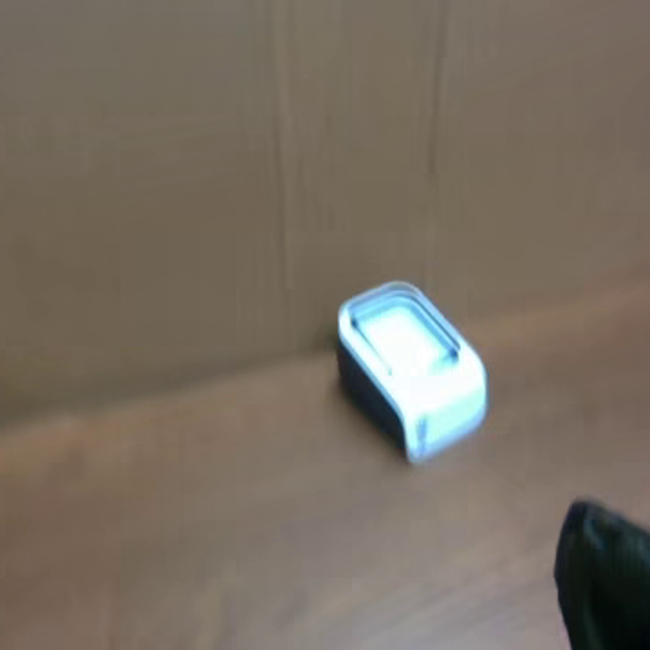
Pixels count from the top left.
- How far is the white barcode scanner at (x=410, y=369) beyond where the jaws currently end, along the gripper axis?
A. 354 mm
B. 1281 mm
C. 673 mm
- A
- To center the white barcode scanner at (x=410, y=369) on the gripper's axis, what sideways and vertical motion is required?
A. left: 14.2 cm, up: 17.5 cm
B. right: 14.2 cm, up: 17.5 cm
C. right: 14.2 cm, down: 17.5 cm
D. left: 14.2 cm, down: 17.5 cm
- C
